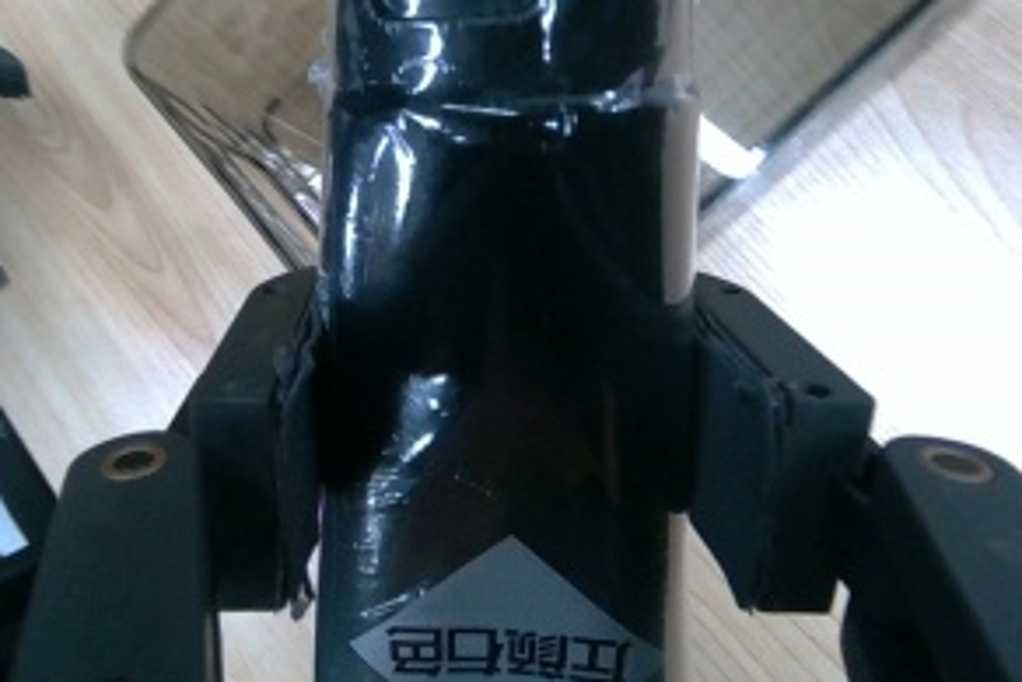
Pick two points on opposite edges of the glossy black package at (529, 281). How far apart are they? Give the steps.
Physical size ≈ 3.9 cm
Opposite edges: (323, 281), (691, 281)
Size in pixels = 691 − 323 = 368 px
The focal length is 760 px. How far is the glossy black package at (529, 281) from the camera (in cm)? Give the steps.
Depth = focal length × physical size ÷ size in pixels = 760 × 3.9 ÷ 368 = 8.1 cm
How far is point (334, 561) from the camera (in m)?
0.081
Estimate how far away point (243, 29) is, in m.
0.258
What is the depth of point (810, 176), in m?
0.233
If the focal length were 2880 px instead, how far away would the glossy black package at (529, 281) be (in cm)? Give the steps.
Depth = focal length × physical size ÷ size in pixels = 2880 × 3.9 ÷ 368 = 30.5 cm
